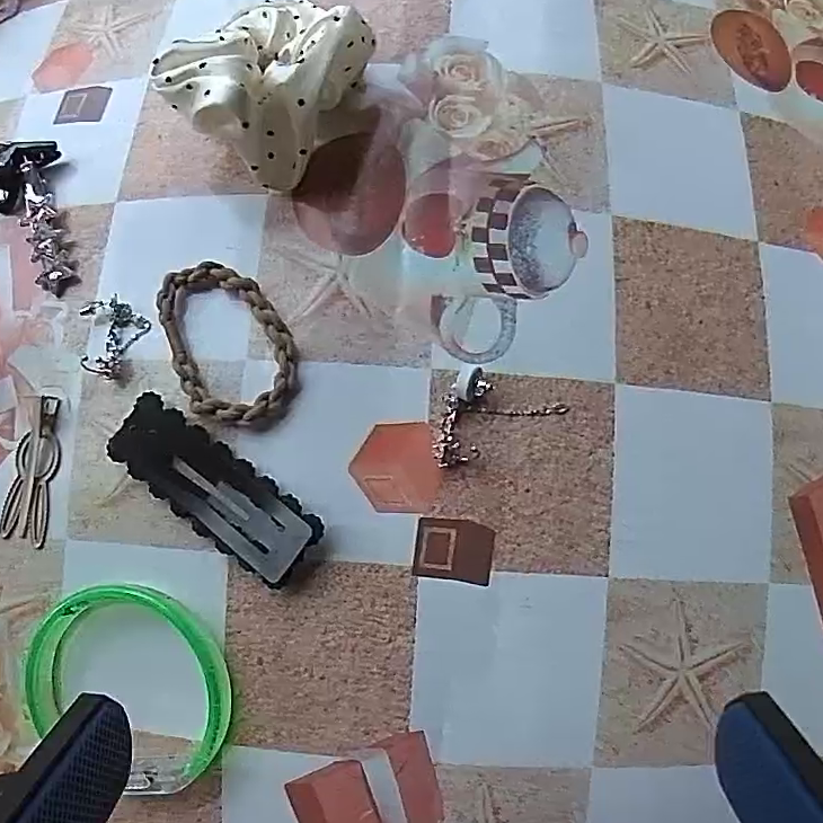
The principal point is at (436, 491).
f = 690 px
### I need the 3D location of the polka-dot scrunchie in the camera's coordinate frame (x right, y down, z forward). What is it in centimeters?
(-4.8, -14.5, 19.7)

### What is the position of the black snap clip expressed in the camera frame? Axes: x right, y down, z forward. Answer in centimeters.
(-7.0, -0.3, 22.7)

